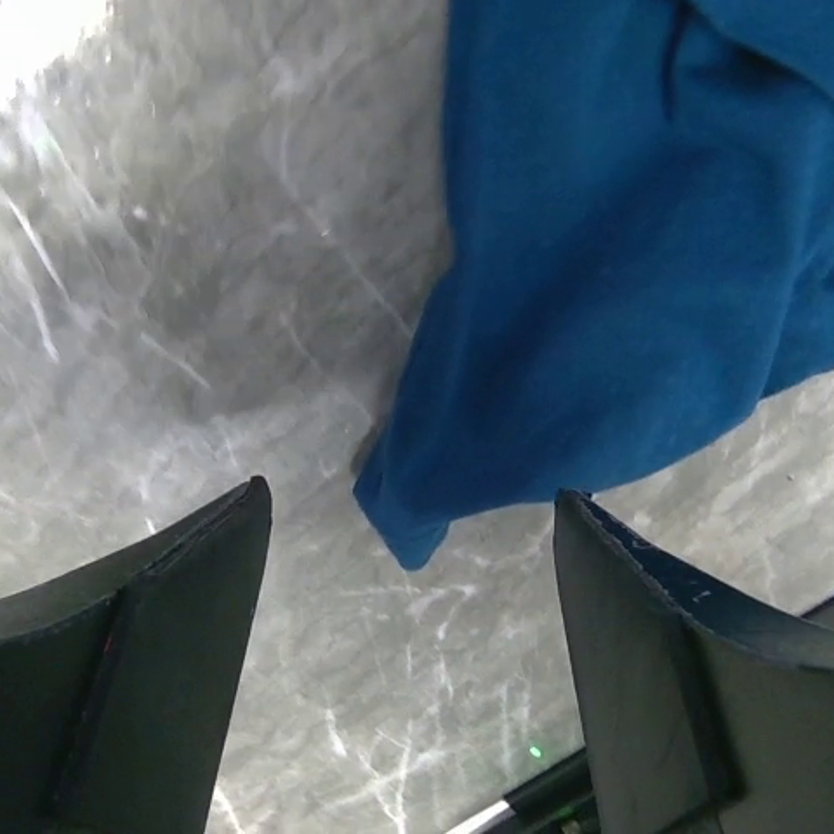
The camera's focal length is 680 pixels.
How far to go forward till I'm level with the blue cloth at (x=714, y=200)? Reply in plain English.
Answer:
The blue cloth at (x=714, y=200) lies ahead of the gripper tips, along the gripper axis, by 2.2 in.
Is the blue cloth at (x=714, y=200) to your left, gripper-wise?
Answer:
No.
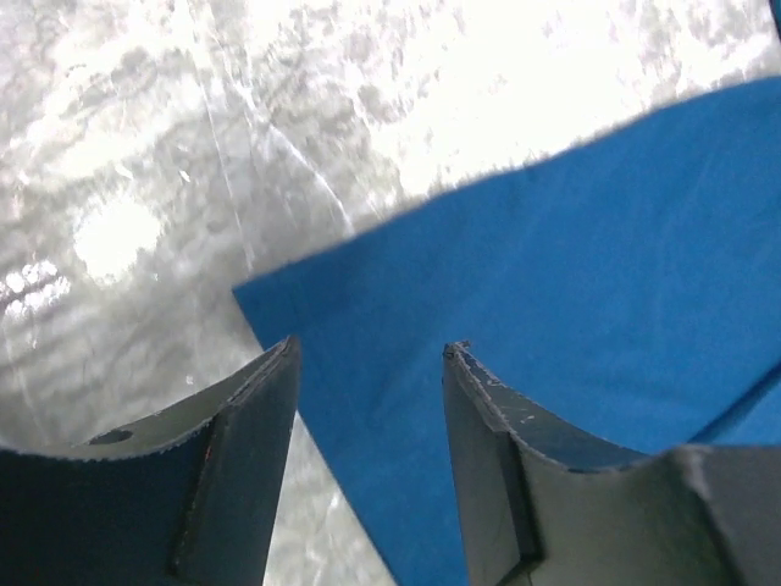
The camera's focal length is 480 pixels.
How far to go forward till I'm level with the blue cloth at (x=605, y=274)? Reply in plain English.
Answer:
The blue cloth at (x=605, y=274) lies ahead of the gripper tips, along the gripper axis, by 4.1 in.
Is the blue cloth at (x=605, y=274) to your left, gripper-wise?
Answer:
No.
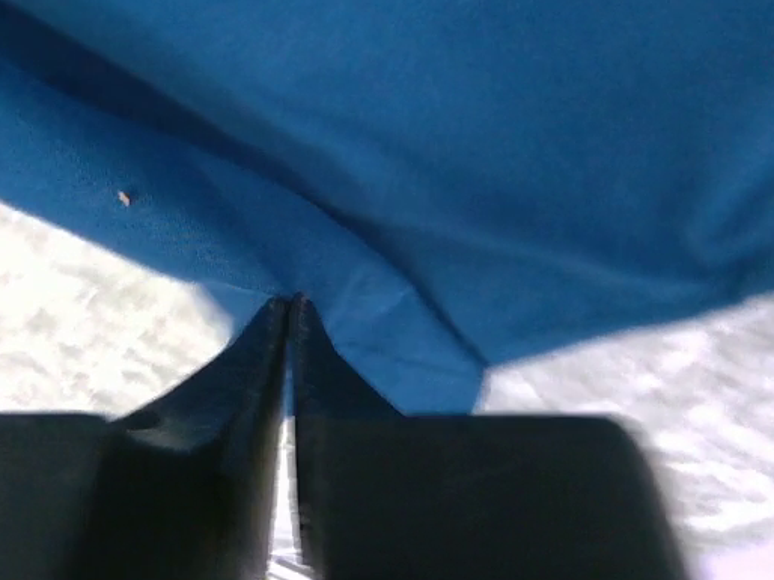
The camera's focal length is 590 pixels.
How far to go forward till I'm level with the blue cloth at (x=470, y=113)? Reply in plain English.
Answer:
The blue cloth at (x=470, y=113) lies ahead of the gripper tips, along the gripper axis, by 1.7 in.
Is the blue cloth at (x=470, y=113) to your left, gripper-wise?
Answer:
No.
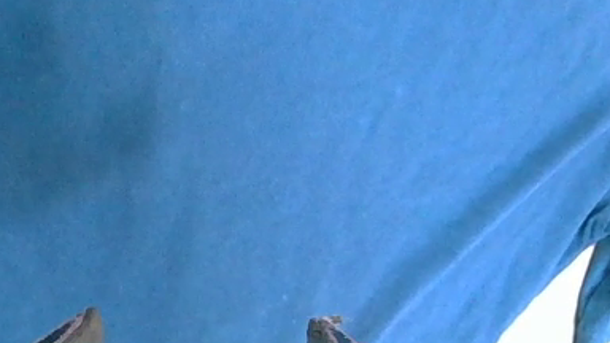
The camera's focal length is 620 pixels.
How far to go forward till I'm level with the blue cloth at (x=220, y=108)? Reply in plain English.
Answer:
The blue cloth at (x=220, y=108) lies ahead of the gripper tips, along the gripper axis, by 4.4 in.
